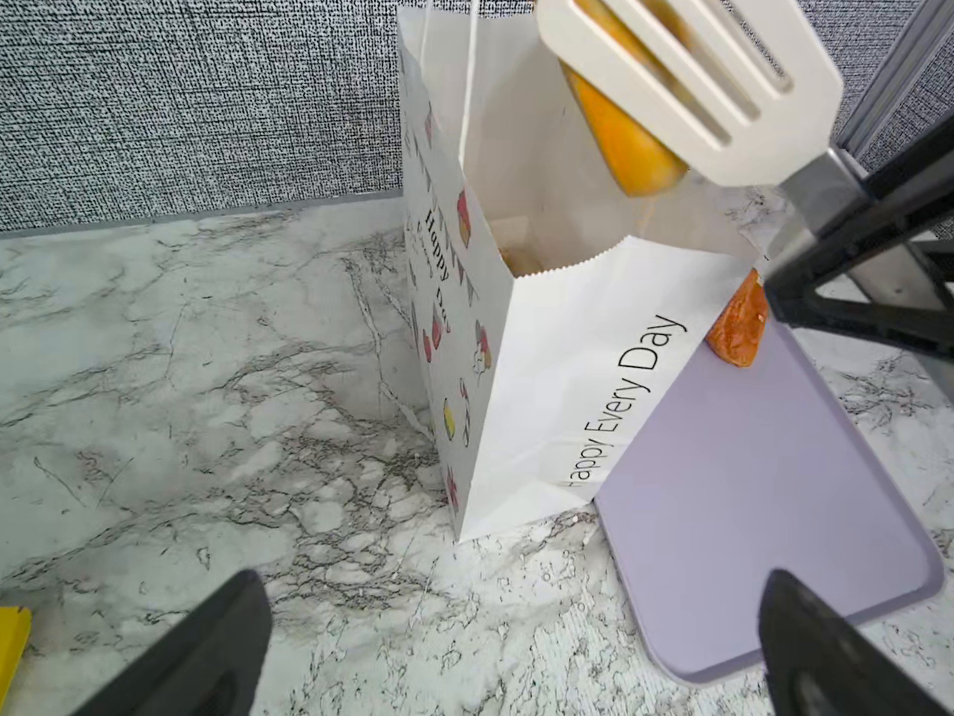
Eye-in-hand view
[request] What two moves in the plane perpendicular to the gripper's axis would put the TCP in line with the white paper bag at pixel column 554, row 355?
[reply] It's 23 millimeters to the right and 28 millimeters down.
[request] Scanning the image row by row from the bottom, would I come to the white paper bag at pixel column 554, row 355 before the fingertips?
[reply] No.
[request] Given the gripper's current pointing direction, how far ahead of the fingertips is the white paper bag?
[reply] Close to 130 millimeters.
